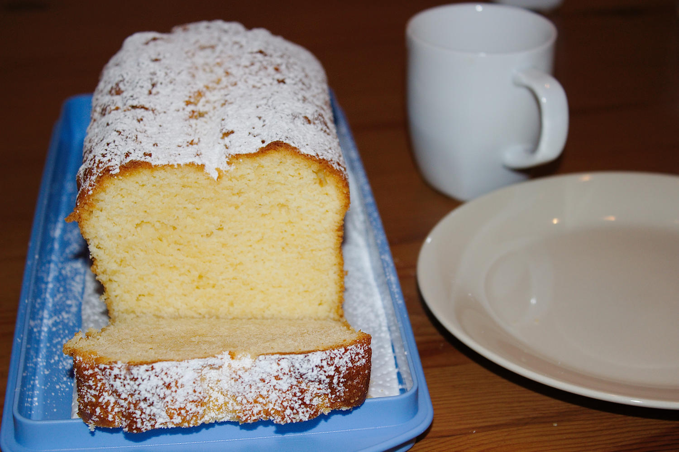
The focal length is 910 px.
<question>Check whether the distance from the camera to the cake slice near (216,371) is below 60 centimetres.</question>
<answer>yes</answer>
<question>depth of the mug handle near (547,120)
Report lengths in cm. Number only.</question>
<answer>46.2</answer>
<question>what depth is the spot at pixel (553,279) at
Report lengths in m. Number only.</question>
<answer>0.431</answer>
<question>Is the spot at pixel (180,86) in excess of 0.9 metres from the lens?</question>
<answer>no</answer>
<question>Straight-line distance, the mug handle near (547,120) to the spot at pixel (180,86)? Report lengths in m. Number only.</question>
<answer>0.185</answer>
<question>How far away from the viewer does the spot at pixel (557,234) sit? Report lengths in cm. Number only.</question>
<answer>46.0</answer>
